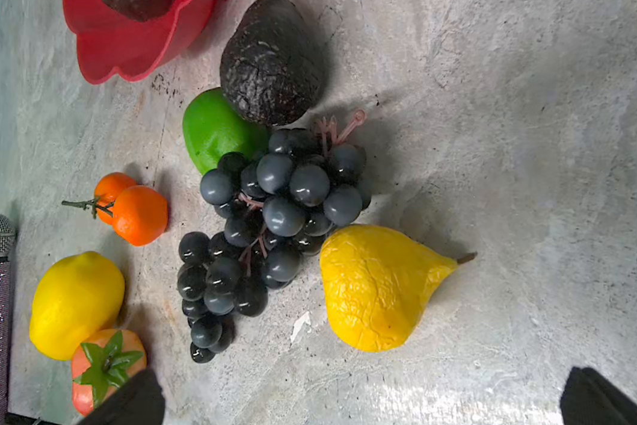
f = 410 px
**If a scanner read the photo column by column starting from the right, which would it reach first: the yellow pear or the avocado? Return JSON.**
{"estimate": "the yellow pear"}

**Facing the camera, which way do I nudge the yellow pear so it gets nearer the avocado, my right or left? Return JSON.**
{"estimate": "right"}

